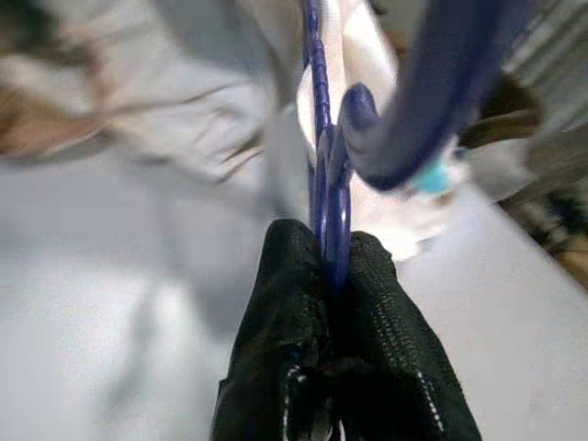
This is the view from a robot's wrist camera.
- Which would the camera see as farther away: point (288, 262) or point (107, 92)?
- point (107, 92)
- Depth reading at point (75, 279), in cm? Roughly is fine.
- 17 centimetres
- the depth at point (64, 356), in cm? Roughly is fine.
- 15 centimetres
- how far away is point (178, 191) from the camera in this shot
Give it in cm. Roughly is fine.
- 23 centimetres
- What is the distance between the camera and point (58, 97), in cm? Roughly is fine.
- 21 centimetres
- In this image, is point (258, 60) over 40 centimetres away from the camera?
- no
